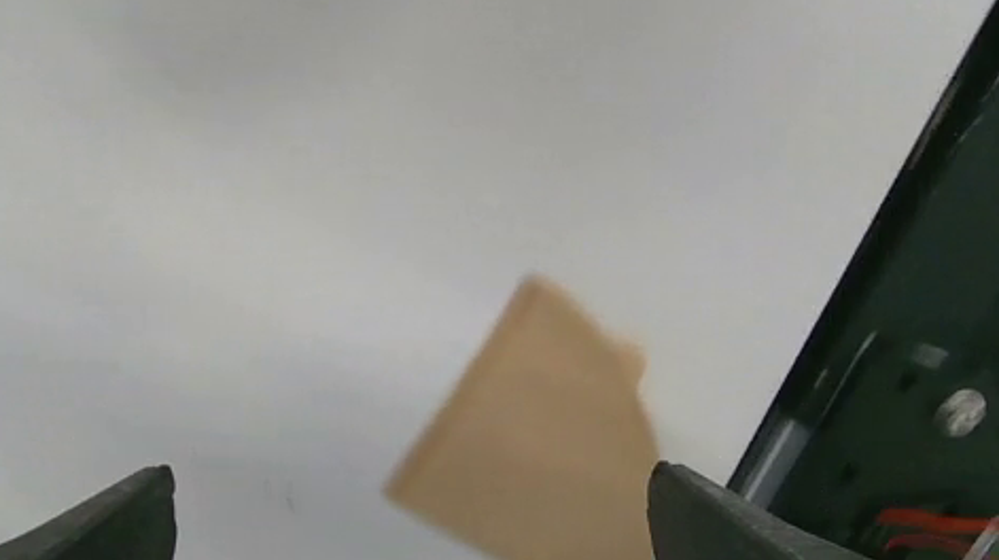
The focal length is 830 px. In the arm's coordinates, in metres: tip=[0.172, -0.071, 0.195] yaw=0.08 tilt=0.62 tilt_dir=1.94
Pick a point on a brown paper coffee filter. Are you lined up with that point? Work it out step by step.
Brown paper coffee filter: at (533, 450)
Spot straight below the gripper: (511, 289)
Gap right in the picture ≈ 0.011 m
Gap up in the picture ≈ -0.067 m
Picture right, in the arm's axes = (cos(yaw), sin(yaw)) = (cos(0.08), sin(0.08)) = (0.997, 0.080)
Picture up, in the arm's axes = (-sin(yaw), cos(yaw)) = (-0.080, 0.997)
Move = gap right × picture right + gap up × picture up = 0.011 × (0.997, 0.080) + (-0.067) × (-0.080, 0.997) = (0.016, -0.066) m
New position = tip + move = (0.172, -0.071) + (0.016, -0.066) = (0.188, -0.137) m
Distance to move = √(0.016² + (-0.066)²) = 0.068 m
Lined up (within 0.02 m)? 0.068 ≥ 0.02, so no
